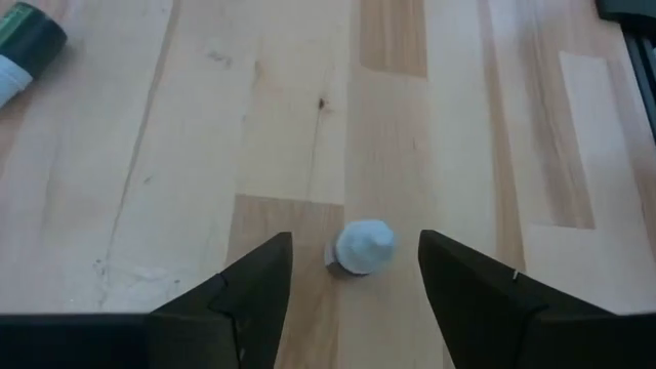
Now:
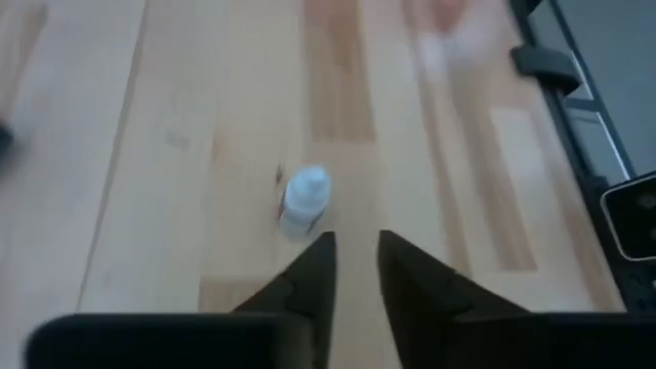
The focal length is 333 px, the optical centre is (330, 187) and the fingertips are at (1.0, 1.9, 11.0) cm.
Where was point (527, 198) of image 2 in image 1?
[594, 161]
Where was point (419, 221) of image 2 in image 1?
[467, 166]
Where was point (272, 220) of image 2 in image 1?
[310, 147]
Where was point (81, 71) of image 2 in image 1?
out of view
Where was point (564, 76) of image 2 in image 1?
[651, 21]
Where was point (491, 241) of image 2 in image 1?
[546, 195]
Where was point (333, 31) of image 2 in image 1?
out of view
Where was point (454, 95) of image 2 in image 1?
[520, 37]
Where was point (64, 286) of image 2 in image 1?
[110, 183]
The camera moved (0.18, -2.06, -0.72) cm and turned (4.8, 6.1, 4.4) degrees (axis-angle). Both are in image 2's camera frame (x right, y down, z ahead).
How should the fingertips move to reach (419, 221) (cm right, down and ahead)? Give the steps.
Same point in image 1: (467, 166)
Lens distortion: small
Corrected for the turn = (467, 166) rotated by (-4.8, -6.1, -4.4) degrees = (426, 185)
Shift in y = 185 - 221 = -36 px
Pixels from centre = 185 - 187 = -2 px
Depth = (focal length · move down - pixels from centre · move ahead) / shift = (333 · (-2.06) - (-2) · (-0.72)) / (-36) = (-685.98 - 1.44) / (-36) = -687.42 / (-36) = 19.1 cm
Right of the camera = (x - centre x) · depth / focal length = (419 - 330) · 19.1 / 333 = 5.1 cm
Down from the camera = (y - centre y) · depth / focal length = (221 - 187) · 19.1 / 333 = 2.0 cm
From the fingertips = (right, down, depth) - fingertips = (5.1, 2.0, 19.1) - (1.0, 1.9, 11.0) = (4.1, 0.1, 8.1) cm
Would the fingertips close on that exact spot? no
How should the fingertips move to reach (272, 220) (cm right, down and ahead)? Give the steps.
Same point in image 1: (310, 147)
Lens distortion: small
Corrected for the turn = (310, 147) rotated by (-4.8, -6.1, -4.4) degrees = (272, 178)
Shift in y = 178 - 220 = -42 px
Pixels from centre = 178 - 187 = -9 px
Depth = (focal length · move down - pixels from centre · move ahead) / shift = (333 · (-2.06) - (-9) · (-0.72)) / (-42) = (-685.98 - 6.48) / (-42) = -692.46 / (-42) = 16.5 cm
Right of the camera = (x - centre x) · depth / focal length = (272 - 330) · 16.5 / 333 = -2.9 cm
Down from the camera = (y - centre y) · depth / focal length = (220 - 187) · 16.5 / 333 = 1.6 cm
From the fingertips = (right, down, depth) - fingertips = (-2.9, 1.6, 16.5) - (1.0, 1.9, 11.0) = (-3.9, -0.3, 5.5) cm
Would the fingertips close on that exact spot? no
